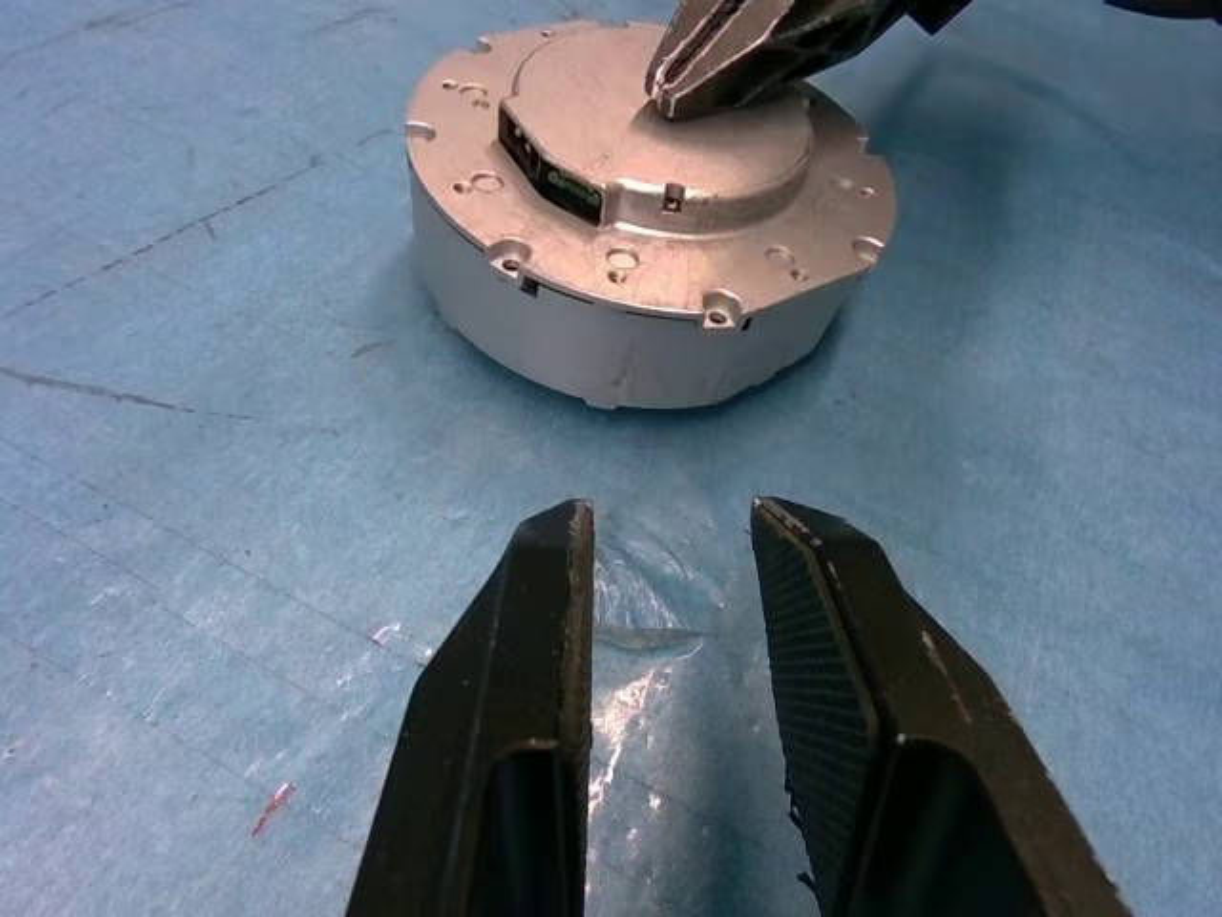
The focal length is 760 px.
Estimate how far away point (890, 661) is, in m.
0.065
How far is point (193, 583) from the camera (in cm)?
12.1
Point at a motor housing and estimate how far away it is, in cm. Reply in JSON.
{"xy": [575, 325], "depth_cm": 12.7}
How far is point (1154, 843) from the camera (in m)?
0.116
